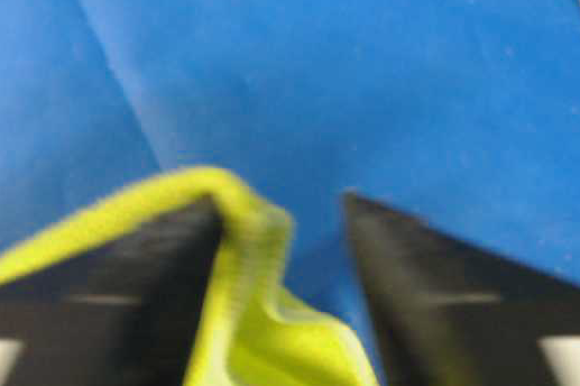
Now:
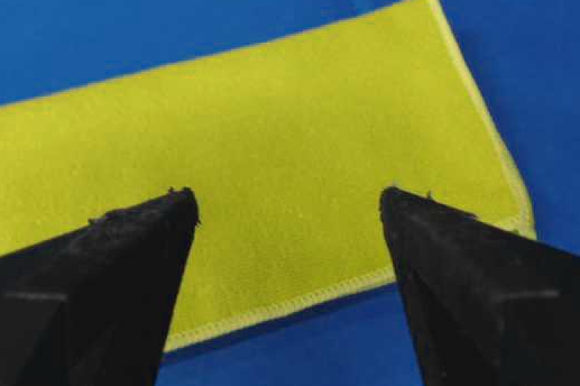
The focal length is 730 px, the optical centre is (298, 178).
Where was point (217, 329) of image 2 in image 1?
out of view
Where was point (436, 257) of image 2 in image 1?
on the gripper
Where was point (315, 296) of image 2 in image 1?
out of view
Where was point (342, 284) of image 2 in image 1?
out of view
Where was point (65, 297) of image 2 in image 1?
on the gripper
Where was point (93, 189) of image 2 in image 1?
out of view
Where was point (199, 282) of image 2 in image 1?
out of view
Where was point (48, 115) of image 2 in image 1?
out of view
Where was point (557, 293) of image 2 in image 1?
on the gripper
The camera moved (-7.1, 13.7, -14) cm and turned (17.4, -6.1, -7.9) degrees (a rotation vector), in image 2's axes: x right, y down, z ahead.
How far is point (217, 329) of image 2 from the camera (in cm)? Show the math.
Match in image 1: out of view, so can't triangulate
Depth by eye ≈ 29.8 cm
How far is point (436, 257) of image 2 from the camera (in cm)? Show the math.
Match in image 1: it moves with the camera, so can't triangulate
Depth by eye ≈ 12.1 cm
